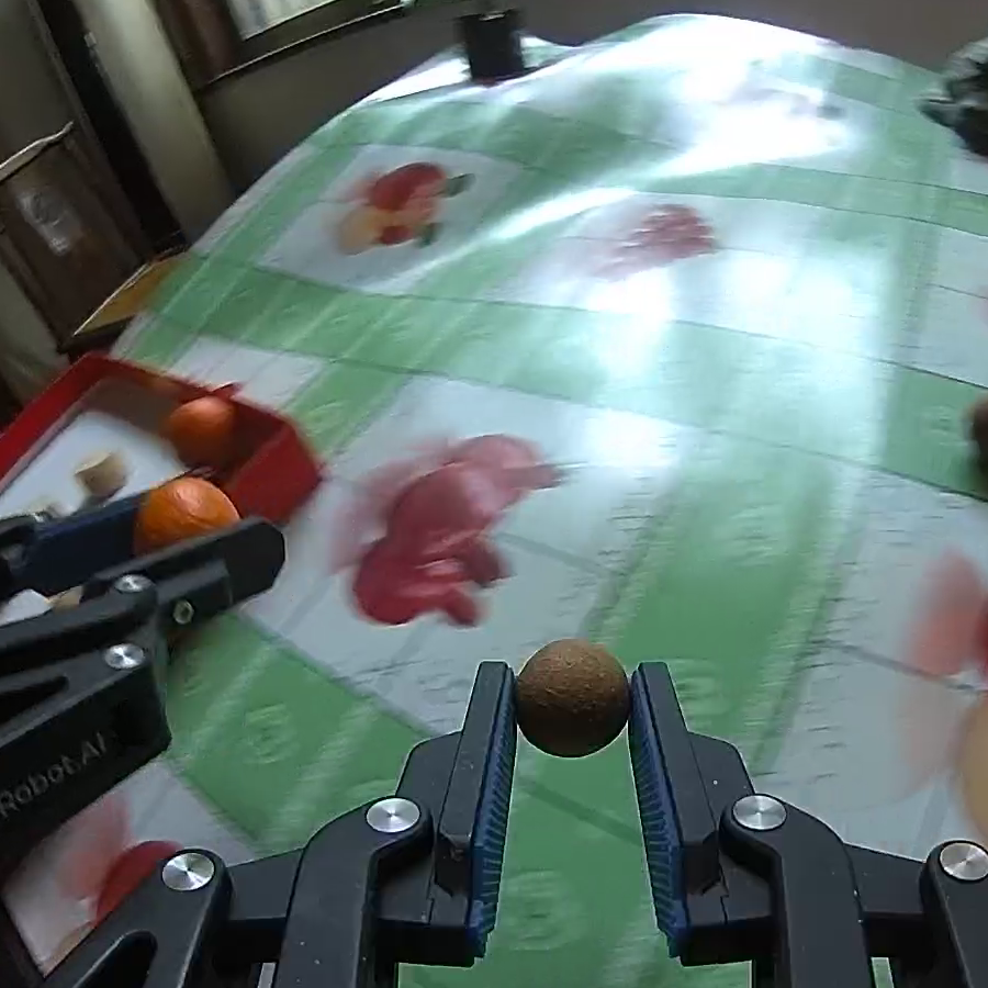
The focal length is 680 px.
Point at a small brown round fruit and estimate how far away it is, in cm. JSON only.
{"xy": [571, 696], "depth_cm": 11.2}
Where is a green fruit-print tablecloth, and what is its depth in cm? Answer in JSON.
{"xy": [719, 348], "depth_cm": 26.3}
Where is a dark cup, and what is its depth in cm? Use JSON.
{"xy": [490, 44], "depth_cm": 47.2}
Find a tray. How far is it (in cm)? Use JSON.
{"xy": [272, 460], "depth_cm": 24.1}
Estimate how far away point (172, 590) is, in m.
0.12
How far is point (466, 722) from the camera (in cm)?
10.0
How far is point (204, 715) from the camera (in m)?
0.20
